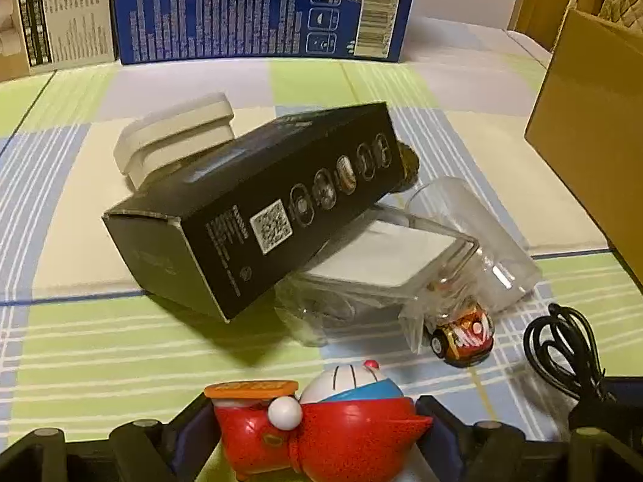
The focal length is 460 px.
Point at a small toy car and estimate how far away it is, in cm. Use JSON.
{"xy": [462, 342], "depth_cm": 20.4}
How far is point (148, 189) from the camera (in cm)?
19.1
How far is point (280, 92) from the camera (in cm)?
35.3
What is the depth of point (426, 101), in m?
0.374
